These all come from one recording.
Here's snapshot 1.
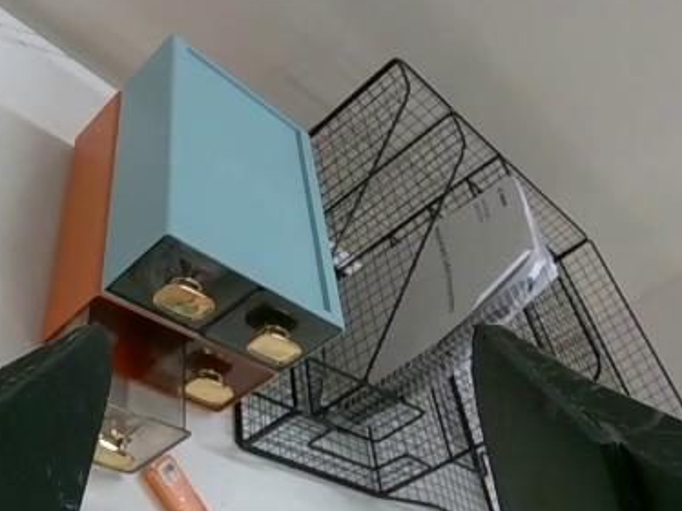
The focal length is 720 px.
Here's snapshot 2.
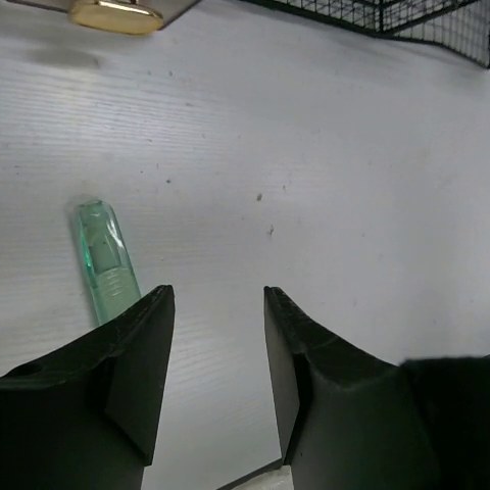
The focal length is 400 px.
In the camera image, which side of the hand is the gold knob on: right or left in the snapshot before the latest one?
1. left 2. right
1
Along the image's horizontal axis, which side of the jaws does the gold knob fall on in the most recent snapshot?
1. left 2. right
1
